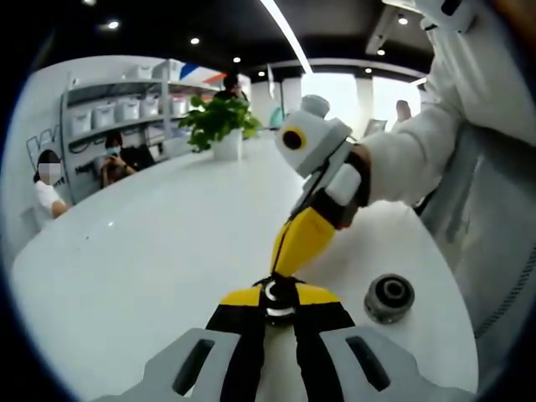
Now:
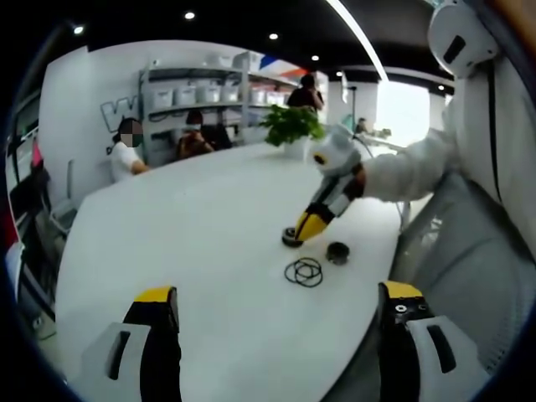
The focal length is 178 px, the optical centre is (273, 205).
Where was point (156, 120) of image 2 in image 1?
[78, 150]
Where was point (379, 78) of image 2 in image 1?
[303, 71]
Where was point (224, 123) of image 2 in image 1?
[148, 143]
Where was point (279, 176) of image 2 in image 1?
[212, 182]
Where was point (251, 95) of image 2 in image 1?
[172, 107]
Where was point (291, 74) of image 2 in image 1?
[212, 80]
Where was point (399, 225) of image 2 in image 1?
[410, 209]
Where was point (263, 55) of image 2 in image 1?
[183, 64]
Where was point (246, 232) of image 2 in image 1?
[173, 306]
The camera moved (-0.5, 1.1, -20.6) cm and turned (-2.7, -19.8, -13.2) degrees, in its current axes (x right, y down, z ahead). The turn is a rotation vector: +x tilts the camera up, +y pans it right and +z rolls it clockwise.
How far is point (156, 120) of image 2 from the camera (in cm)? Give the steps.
In image 1: (78, 150)
Lens distortion: too large to triangulate
Estimated depth ≈ 188.3 cm
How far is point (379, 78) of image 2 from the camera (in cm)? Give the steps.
In image 1: (303, 71)
Lens distortion: too large to triangulate
Estimated depth ≈ 337.8 cm
